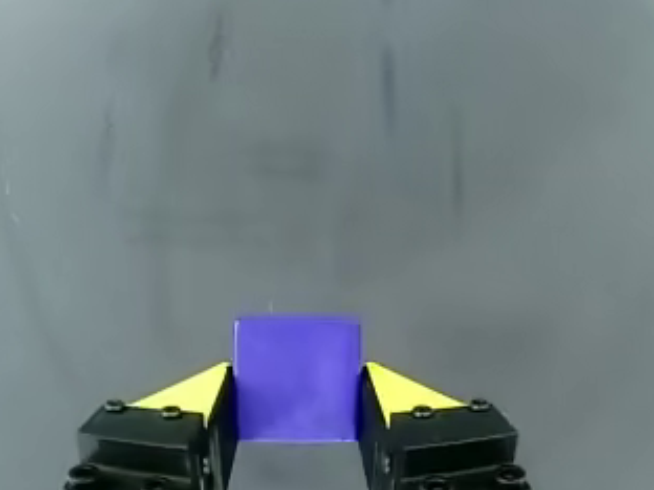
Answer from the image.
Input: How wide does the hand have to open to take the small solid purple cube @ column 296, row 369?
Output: 2.8 cm.
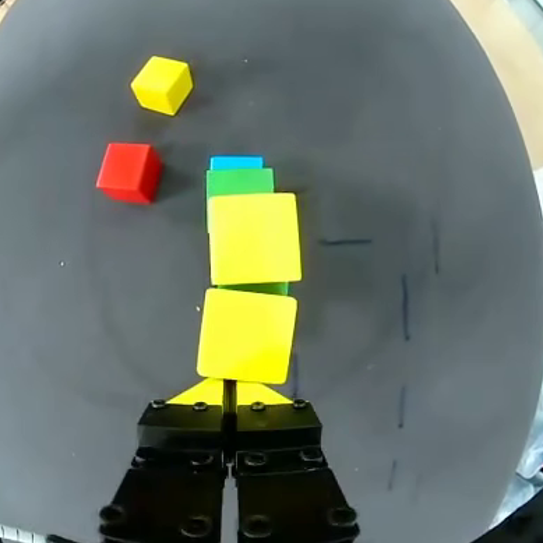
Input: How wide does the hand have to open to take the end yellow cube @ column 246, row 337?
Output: 3.0 cm.
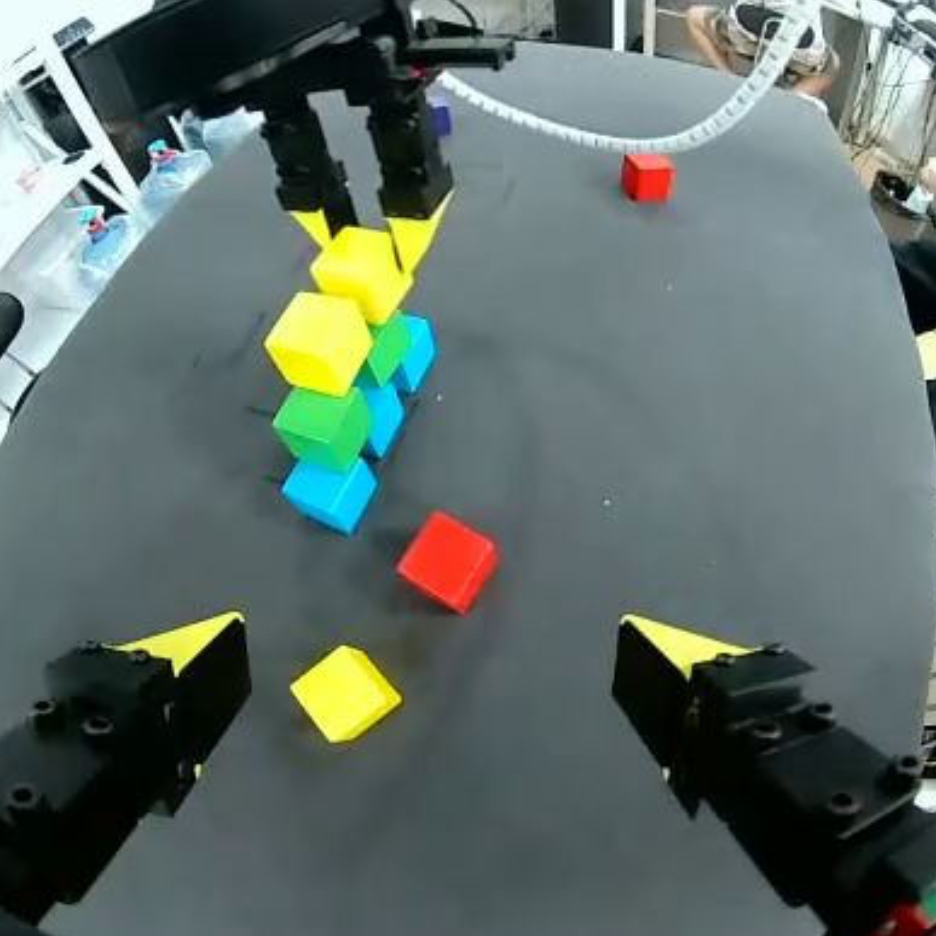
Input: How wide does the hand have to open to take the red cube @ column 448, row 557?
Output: 3.6 cm.
